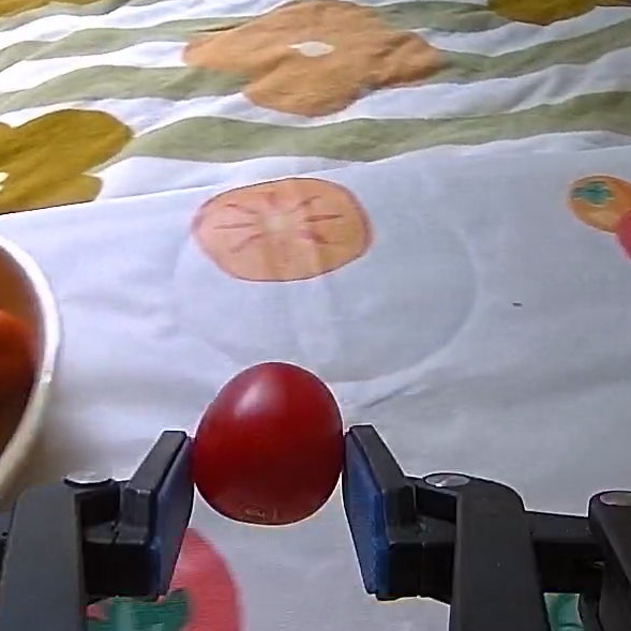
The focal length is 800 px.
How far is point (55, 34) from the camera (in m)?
0.971
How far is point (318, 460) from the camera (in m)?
0.145
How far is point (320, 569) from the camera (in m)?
0.244
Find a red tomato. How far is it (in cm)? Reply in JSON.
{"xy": [269, 442], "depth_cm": 14.4}
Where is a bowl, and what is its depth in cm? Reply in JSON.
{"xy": [28, 384], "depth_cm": 27.5}
